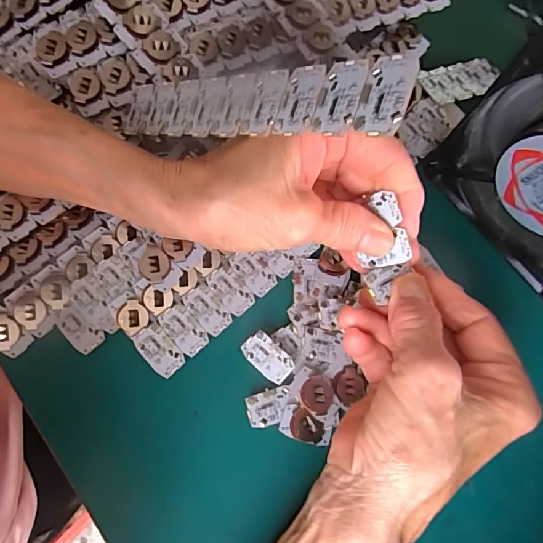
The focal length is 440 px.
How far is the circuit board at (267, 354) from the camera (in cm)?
25.1
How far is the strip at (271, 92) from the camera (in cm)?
20.1
